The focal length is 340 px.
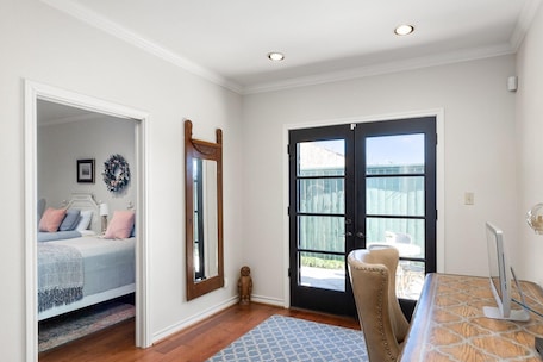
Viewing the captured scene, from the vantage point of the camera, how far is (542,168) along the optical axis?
202cm

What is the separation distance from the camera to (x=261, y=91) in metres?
4.14

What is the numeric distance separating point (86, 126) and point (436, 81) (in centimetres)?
538

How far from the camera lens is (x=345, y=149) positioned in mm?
3581

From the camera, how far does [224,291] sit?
3.88 metres

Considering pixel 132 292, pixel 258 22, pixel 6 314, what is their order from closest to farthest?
pixel 6 314 → pixel 258 22 → pixel 132 292

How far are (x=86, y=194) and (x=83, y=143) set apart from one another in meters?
0.86

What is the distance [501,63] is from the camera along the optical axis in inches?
114

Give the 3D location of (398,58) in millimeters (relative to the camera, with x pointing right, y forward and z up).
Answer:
(1231, 3251, 1165)

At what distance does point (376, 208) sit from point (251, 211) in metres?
1.53

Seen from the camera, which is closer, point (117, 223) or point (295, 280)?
point (295, 280)

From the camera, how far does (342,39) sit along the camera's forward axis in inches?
115

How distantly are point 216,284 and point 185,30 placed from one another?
2487mm

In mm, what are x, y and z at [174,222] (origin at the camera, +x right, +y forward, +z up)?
(-922, 3289, -406)

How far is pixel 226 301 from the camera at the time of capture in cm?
389

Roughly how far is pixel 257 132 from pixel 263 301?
2.06 m

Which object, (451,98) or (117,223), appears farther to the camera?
(117,223)

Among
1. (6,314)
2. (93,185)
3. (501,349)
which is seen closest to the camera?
(501,349)

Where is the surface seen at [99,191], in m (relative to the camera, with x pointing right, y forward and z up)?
(-2.79, 5.73, -0.19)

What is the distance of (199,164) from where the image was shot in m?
3.63

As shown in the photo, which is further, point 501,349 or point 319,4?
point 319,4

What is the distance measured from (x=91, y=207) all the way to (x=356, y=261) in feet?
17.4

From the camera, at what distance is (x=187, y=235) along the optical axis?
3389mm
